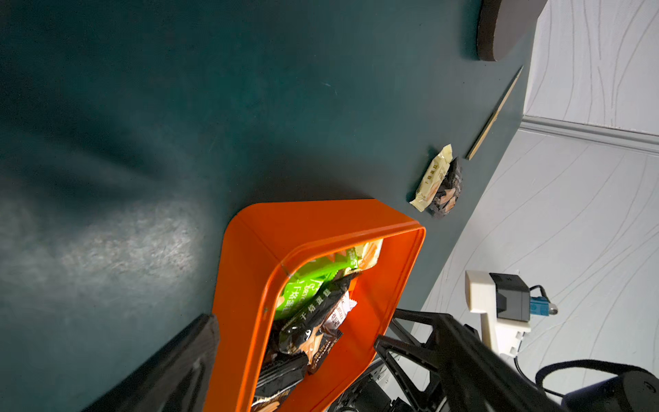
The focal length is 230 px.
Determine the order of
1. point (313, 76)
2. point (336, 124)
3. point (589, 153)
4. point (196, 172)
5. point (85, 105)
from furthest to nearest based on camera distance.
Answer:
point (589, 153)
point (336, 124)
point (313, 76)
point (196, 172)
point (85, 105)

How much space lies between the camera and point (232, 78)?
11.4 centimetres

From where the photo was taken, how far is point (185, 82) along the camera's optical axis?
102mm

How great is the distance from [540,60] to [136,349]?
2.540ft

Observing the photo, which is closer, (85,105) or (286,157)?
(85,105)

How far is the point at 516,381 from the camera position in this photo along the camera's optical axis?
0.063 metres

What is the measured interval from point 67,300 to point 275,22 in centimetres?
15.5

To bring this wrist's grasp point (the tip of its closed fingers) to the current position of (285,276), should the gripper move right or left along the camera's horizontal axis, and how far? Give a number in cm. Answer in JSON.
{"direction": "left", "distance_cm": 2.0}

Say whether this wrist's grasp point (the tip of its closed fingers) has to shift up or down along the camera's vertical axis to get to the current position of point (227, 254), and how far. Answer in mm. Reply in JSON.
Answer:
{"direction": "up", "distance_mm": 20}

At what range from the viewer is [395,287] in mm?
259

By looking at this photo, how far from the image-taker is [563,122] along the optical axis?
61.6 cm

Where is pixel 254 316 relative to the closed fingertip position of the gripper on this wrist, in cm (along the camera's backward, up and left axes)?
(-2.2, -0.5, 3.7)

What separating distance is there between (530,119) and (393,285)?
0.704m

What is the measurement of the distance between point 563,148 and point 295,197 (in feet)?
2.721

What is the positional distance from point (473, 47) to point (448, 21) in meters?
0.081

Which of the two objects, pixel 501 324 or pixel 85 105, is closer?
pixel 85 105

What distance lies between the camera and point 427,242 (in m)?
0.452

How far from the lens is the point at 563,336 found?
0.555 m

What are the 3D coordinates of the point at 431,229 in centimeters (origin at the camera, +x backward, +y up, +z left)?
(-44.3, -5.2, -20.2)

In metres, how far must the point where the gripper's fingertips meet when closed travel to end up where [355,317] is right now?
0.225

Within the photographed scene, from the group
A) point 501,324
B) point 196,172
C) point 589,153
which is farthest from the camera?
point 589,153

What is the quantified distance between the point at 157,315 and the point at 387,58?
0.227 m

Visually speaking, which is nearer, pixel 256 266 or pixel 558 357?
pixel 256 266

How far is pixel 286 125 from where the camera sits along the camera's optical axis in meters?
0.144

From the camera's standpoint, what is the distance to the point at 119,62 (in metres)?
0.086

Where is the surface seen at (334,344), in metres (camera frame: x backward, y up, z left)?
(-0.272, -0.159, -0.009)

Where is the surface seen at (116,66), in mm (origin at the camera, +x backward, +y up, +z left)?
(-86, 47, 78)
